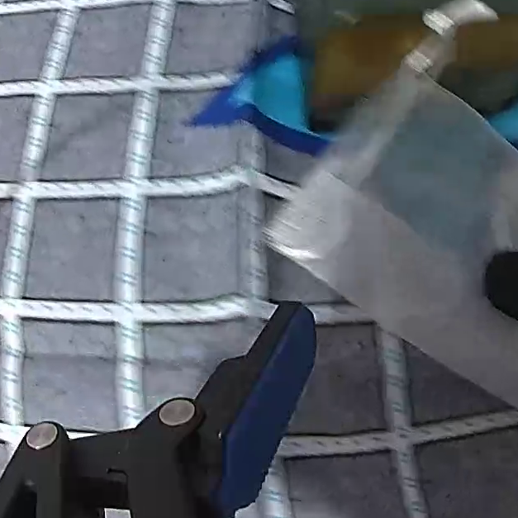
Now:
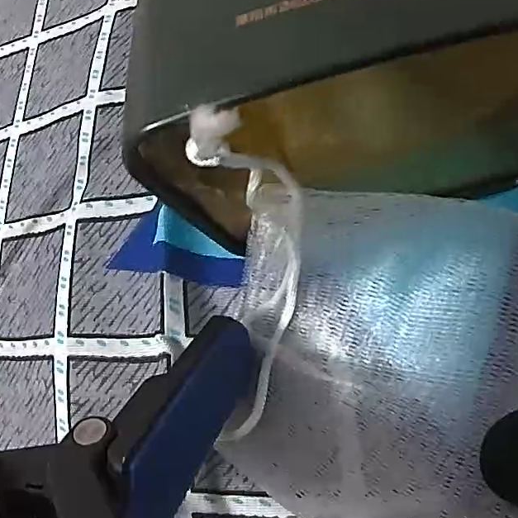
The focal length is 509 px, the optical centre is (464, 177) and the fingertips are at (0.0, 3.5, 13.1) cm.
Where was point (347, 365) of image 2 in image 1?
[401, 201]
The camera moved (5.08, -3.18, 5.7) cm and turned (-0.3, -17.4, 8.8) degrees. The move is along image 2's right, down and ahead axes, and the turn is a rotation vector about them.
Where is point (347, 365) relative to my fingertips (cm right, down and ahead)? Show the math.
Match in image 1: (401, 201)
Lens distortion: noticeable, but triangulation still works here
With the camera's turn undone = (401, 201) rotated by (0.3, 17.4, -8.8) degrees = (561, 196)
Disparity in x = 561 − 347 = 214 px
Pixels from centre = 561 − 464 = 97 px
Depth = (focal length × move right − pixels from centre × move ahead) ÷ disparity = (509 × 5.08 − 97 × 5.7) ÷ 214 = (2585.72 − 552.9) ÷ 214 = 2032.82 ÷ 214 = 9.5 cm
Right of the camera ≈ -2.3 cm
Down from the camera ≈ 3.8 cm
Offset = (right, down, depth) − fingertips = (-2.3, 3.8, 9.5) − (0.0, 3.5, 13.1) = (-2.3, 0.3, -3.6) cm
Would closing now pinch that exact spot? maybe
